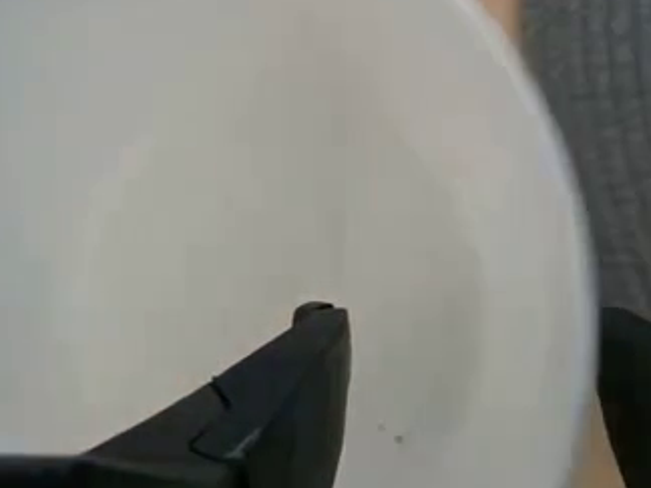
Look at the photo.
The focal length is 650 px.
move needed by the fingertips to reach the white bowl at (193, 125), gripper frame Left by 0.067 m, then up by 0.023 m, then forward by 0.067 m.
